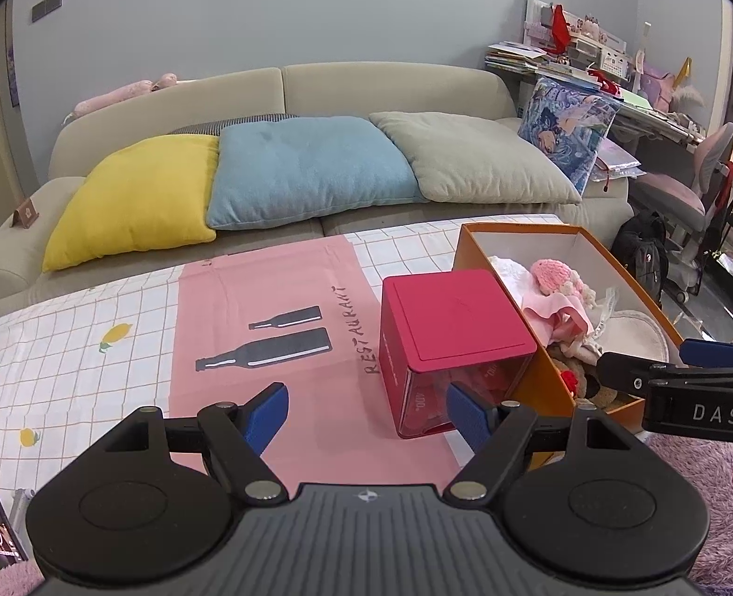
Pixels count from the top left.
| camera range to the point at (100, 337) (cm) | 42.1 |
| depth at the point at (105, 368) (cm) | 38.0 |
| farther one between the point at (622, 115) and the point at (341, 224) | point at (622, 115) |
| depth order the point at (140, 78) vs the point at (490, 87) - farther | point at (490, 87) |
